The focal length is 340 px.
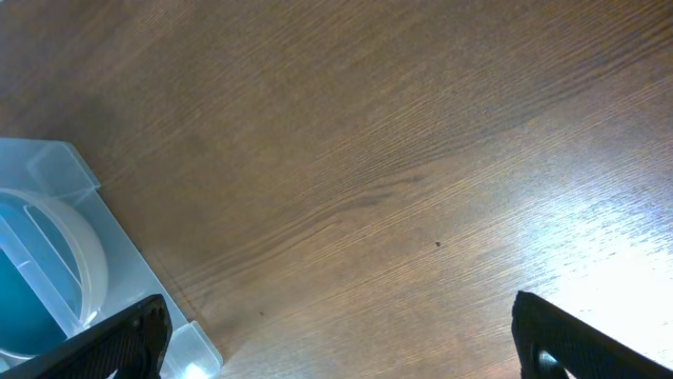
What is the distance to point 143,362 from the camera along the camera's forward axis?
85mm

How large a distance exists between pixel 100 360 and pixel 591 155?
0.383 metres

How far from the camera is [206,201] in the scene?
396mm

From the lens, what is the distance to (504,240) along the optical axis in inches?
13.46

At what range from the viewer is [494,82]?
31.8 cm

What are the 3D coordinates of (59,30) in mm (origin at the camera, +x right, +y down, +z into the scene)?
(-317, -183, 391)

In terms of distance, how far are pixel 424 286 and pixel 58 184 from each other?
1.495 ft

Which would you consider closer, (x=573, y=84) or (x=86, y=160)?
(x=573, y=84)

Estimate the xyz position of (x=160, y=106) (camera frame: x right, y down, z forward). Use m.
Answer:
(-0.196, -0.092, 0.385)

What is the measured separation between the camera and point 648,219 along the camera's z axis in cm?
31.5

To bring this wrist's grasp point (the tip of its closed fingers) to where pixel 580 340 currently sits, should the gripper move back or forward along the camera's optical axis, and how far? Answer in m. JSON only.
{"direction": "back", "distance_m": 0.027}

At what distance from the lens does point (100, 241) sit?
0.432 metres

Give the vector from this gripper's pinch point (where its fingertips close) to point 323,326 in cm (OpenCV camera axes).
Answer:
(-1.2, 12.7, 30.3)

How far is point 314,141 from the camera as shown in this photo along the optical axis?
359mm

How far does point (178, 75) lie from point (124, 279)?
268 millimetres

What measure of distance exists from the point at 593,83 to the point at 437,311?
0.265 m

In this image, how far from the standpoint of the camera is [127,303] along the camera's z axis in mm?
443

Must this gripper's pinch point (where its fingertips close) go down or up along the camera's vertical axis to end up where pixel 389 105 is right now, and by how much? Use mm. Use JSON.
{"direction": "up", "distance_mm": 117}

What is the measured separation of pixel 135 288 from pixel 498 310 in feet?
1.428

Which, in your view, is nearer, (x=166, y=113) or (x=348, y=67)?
(x=348, y=67)

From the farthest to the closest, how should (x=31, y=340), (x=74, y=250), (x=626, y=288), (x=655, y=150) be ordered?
(x=31, y=340) → (x=74, y=250) → (x=626, y=288) → (x=655, y=150)

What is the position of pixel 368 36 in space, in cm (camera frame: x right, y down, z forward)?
(3.4, -14.8, 33.1)

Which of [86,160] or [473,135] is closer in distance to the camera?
[473,135]

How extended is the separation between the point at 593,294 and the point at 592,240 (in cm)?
5.6

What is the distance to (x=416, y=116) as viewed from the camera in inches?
13.23

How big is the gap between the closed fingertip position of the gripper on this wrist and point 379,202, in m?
0.269

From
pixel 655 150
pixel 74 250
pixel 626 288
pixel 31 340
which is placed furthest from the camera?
pixel 31 340
